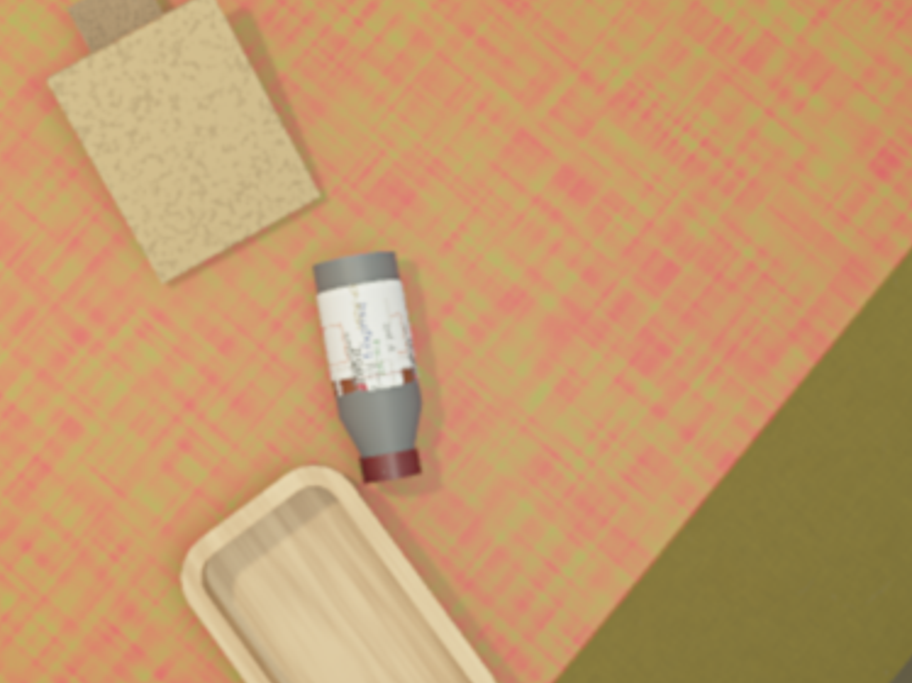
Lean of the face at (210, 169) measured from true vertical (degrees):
71°
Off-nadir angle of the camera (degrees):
5°
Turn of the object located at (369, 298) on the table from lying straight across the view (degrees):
80°
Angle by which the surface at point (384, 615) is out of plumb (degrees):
90°
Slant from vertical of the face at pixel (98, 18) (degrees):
90°
